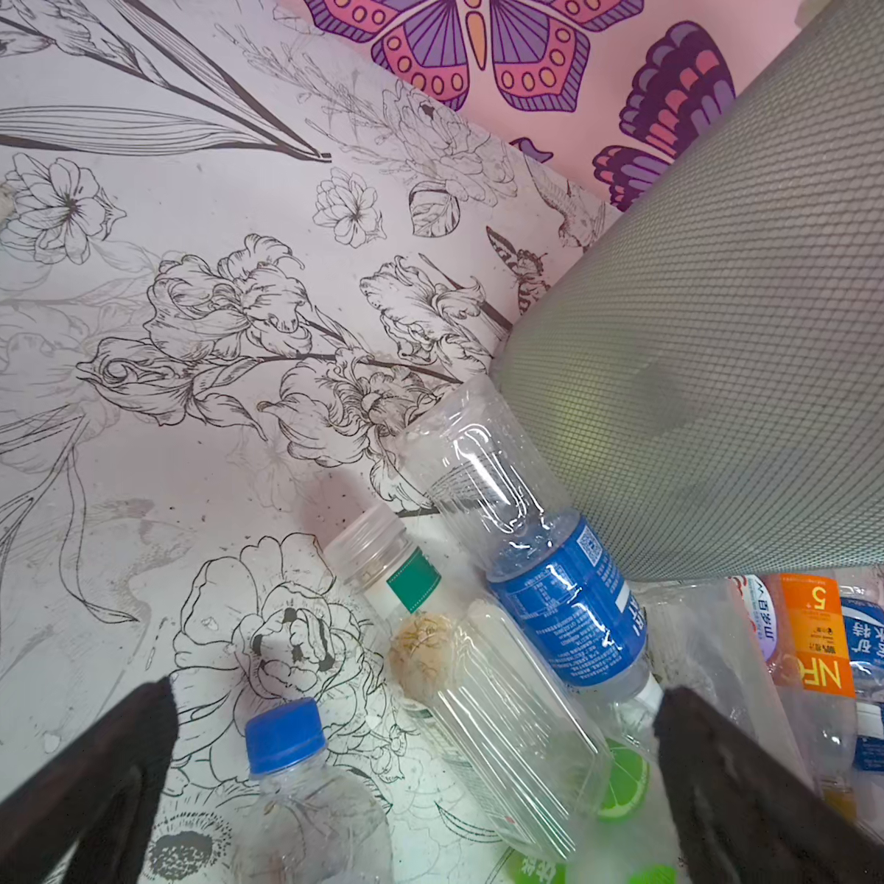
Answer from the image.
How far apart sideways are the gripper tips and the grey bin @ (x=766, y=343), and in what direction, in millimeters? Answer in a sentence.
The side offset from the fingertips to the grey bin @ (x=766, y=343) works out to 136 mm right.
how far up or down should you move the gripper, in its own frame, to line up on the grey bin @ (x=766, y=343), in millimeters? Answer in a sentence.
The up/down offset of the grey bin @ (x=766, y=343) from the tool axis, in gripper coordinates, is 30 mm up.
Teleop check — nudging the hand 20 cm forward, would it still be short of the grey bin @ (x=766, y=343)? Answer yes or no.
no
